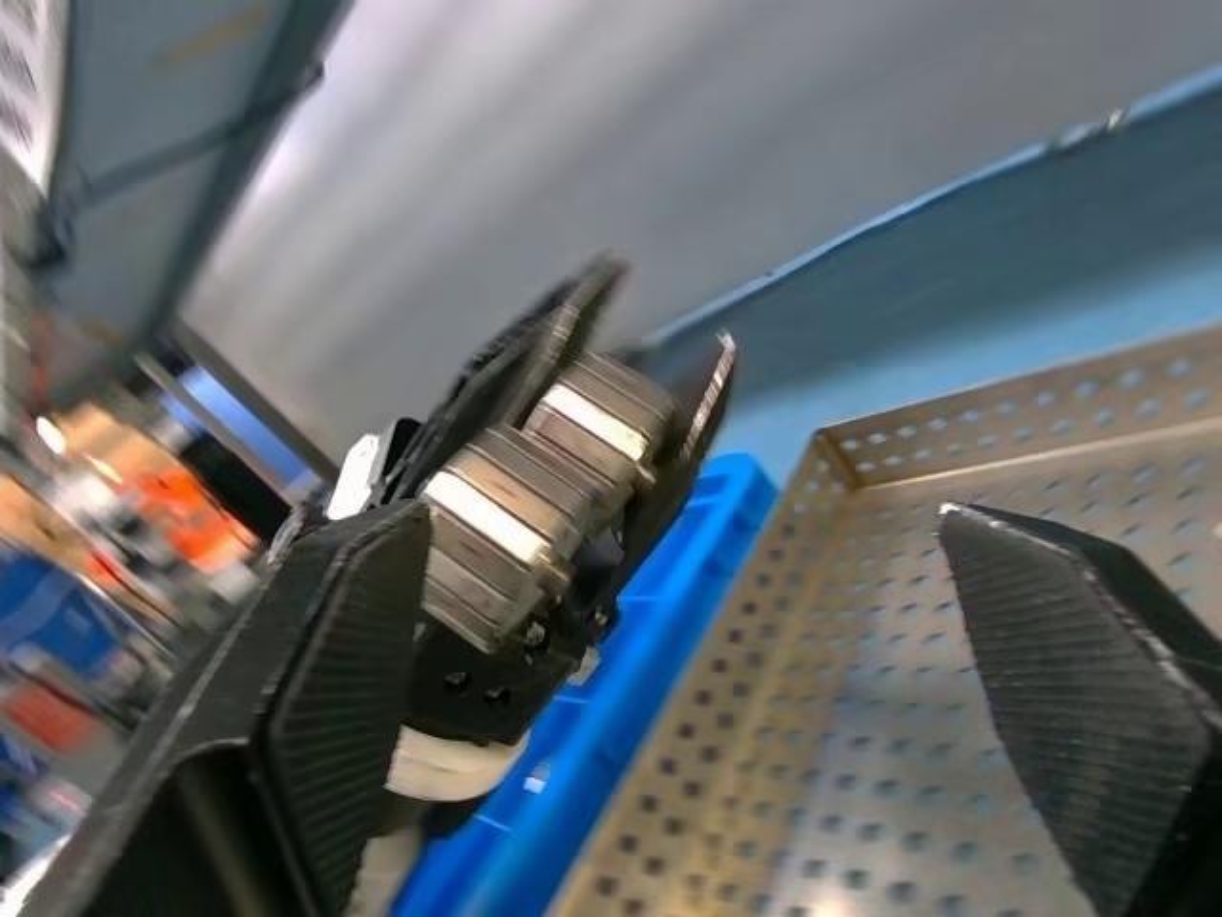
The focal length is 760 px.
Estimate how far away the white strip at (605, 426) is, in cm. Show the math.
True size ≈ 2.1 cm
Edges: (548, 390), (644, 451)
Size in the image = √((644 - 548)² + (451 - 390)²) = 114 px
Distance = focal length · true size / size in the image = 760 · 2.1 / 114 = 14.0 cm
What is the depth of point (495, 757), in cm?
16.1
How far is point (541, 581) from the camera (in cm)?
12.4
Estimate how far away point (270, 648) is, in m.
0.066
